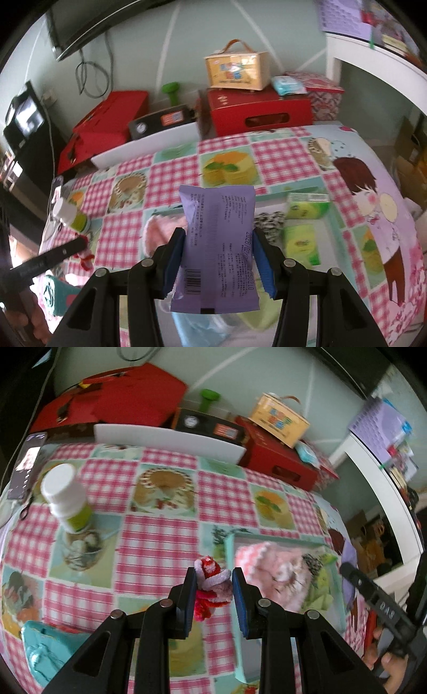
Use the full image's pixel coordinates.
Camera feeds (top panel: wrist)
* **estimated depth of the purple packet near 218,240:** 0.10 m
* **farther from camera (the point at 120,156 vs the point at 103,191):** The point at 120,156
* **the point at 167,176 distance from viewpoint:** 0.36 m
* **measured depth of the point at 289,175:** 0.30 m
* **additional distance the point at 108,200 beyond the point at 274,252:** 0.27 m
